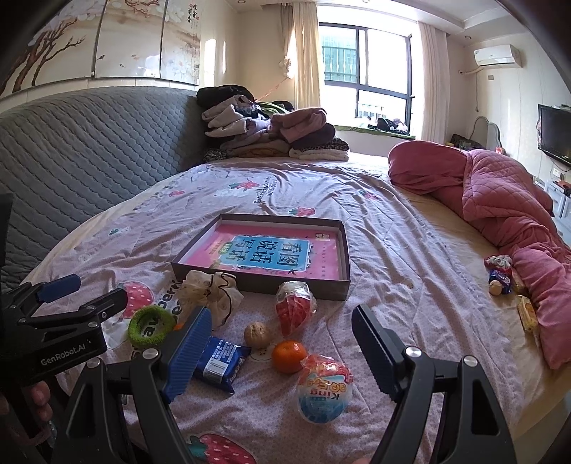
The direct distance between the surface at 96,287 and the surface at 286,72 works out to 118.2 inches.
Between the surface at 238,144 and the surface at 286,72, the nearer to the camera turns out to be the surface at 238,144.
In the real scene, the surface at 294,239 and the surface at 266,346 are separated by 10.8 inches, point to point.
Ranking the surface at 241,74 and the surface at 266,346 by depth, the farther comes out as the surface at 241,74.
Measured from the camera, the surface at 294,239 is 19.1 inches away.
